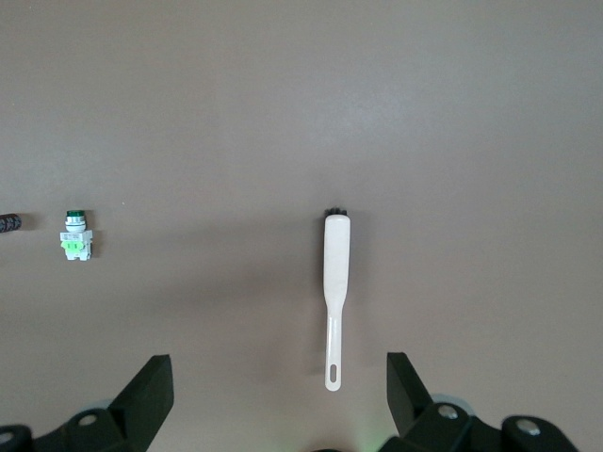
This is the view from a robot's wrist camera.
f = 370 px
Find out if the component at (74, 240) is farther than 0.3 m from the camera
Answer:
yep
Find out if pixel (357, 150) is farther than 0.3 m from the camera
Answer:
yep
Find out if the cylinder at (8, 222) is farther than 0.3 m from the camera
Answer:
yep
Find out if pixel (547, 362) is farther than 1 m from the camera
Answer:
nope
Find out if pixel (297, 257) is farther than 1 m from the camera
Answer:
nope
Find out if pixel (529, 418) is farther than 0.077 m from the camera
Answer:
yep
